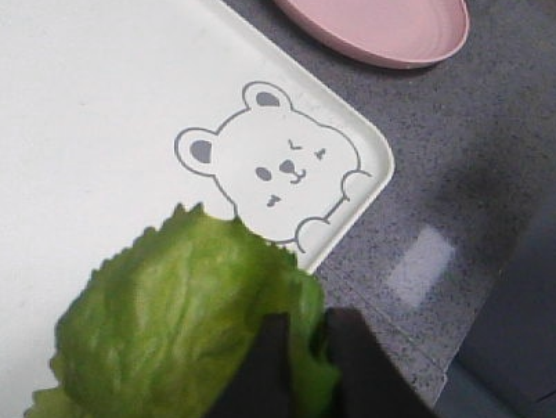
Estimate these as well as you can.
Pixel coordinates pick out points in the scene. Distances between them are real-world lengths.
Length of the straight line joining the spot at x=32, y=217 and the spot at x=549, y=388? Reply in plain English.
The spot at x=549, y=388 lies at a distance from the spot at x=32, y=217 of about 120.0 cm.
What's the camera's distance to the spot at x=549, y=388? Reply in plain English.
From the lens, the spot at x=549, y=388 is about 129.9 cm away.
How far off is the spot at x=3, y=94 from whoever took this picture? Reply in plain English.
The distance from the camera to the spot at x=3, y=94 is 36.9 cm.
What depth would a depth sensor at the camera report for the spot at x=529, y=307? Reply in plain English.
The range from the camera to the spot at x=529, y=307 is 122.0 cm.
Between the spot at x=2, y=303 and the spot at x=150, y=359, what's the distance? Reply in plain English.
The direct distance between the spot at x=2, y=303 and the spot at x=150, y=359 works out to 20.7 cm.
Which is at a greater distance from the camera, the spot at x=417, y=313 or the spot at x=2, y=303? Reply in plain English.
Comparing how far the spot at x=417, y=313 and the spot at x=2, y=303 are from the camera, the farther is the spot at x=417, y=313.
